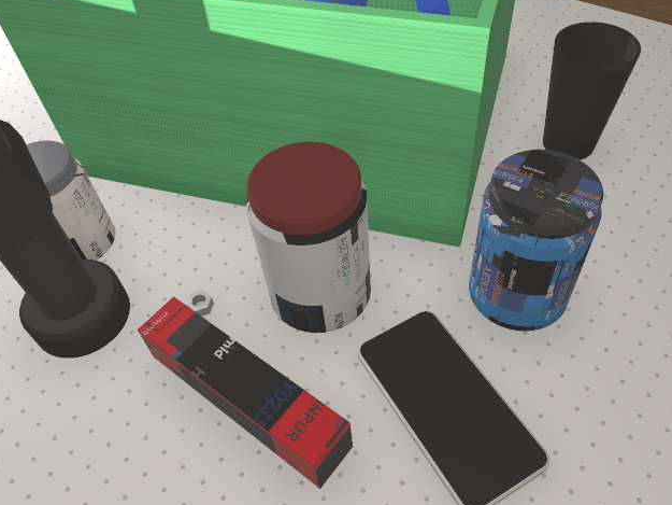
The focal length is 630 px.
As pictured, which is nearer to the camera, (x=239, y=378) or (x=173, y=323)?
(x=239, y=378)

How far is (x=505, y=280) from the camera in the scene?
46.0cm

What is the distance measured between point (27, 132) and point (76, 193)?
24.2 centimetres

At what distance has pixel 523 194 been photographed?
0.42 metres

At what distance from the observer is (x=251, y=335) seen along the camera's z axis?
1.717ft

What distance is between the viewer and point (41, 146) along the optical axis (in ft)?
1.74

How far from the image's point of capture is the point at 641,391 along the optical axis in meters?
0.47

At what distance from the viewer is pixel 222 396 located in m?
0.45

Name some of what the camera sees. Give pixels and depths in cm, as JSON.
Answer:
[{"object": "nut", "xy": [198, 298], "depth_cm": 54.4}, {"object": "jar", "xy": [311, 235], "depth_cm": 42.3}, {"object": "phone", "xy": [453, 411], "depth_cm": 46.1}, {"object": "cup", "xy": [586, 86], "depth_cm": 54.6}]

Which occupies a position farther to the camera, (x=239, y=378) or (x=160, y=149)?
(x=160, y=149)

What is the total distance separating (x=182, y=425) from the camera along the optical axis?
0.48 metres

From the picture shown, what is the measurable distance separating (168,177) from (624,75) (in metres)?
0.43

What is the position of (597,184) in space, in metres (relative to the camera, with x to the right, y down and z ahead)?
(0.178, -0.046, 0.425)

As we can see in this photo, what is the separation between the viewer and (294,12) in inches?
16.86

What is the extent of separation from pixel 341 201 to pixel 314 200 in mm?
18

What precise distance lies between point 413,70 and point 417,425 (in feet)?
0.83

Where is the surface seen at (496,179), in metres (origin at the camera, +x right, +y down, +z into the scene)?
(0.112, -0.051, 0.435)

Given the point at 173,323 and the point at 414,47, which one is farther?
the point at 173,323
